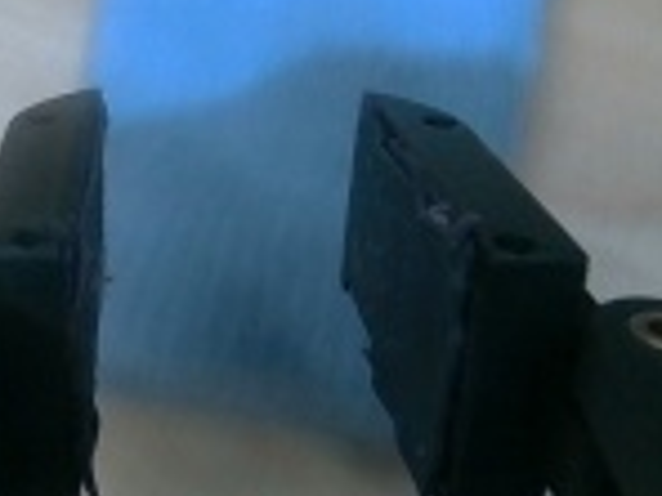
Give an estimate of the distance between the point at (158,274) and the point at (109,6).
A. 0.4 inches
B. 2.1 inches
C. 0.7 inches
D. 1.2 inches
B.
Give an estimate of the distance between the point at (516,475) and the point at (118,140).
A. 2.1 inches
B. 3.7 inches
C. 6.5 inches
B.
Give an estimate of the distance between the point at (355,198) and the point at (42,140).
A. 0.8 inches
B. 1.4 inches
B.
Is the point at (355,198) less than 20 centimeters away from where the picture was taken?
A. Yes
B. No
A.
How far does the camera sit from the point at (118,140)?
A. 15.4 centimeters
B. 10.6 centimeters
A.
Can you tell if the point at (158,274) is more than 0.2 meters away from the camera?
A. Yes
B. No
B.
